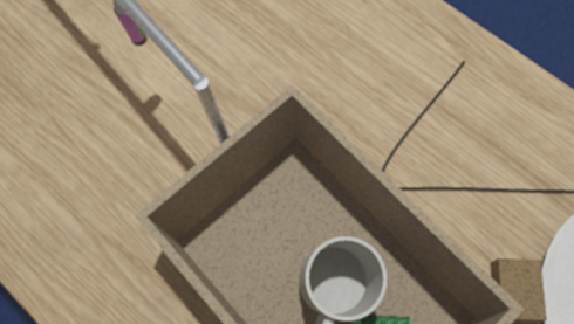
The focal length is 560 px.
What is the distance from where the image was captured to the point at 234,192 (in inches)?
25.62

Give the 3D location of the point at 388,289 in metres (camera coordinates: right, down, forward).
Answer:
(0.111, 0.139, 0.605)

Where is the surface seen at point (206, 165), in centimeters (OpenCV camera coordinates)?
(-7.7, 0.3, 53.9)

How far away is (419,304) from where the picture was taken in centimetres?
59.8

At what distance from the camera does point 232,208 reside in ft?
2.114

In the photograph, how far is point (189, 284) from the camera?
2.040ft

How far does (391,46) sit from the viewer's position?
0.707 metres

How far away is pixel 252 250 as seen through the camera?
627 mm

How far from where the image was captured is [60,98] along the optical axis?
0.707 metres

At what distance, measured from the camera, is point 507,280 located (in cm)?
57.2

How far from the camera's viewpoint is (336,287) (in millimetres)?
583

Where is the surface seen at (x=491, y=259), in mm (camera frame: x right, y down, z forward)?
(227, 108, 612)
